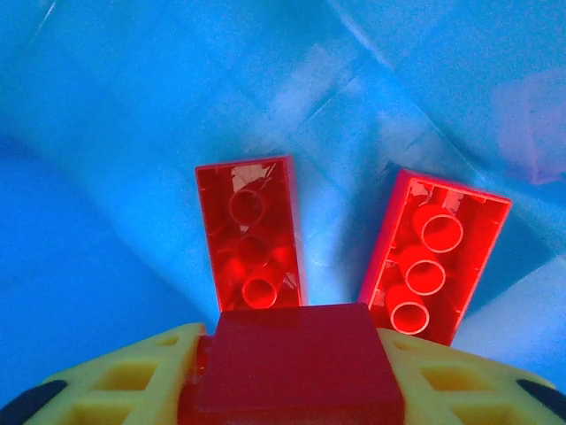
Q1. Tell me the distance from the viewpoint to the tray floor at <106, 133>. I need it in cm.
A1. 14.2

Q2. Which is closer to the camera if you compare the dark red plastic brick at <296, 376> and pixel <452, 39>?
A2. dark red plastic brick at <296, 376>

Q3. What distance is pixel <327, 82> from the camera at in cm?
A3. 12.5

